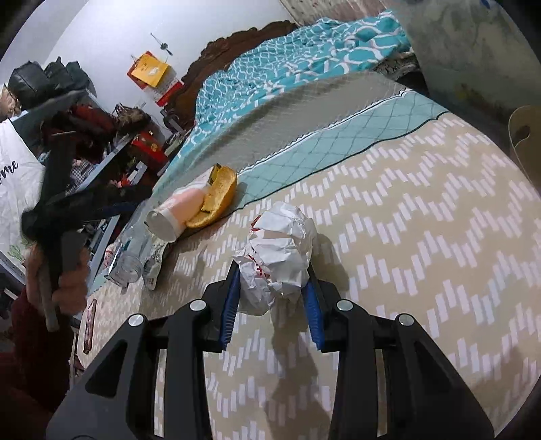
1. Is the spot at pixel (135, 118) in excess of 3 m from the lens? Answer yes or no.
no
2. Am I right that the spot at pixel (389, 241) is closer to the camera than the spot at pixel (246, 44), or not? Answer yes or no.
yes
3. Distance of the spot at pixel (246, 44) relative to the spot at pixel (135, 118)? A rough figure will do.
That's roughly 1.3 m.
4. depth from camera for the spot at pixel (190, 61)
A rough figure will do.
Roughly 1.6 m from the viewpoint.
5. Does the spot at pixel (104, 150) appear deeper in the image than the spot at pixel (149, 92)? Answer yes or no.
no
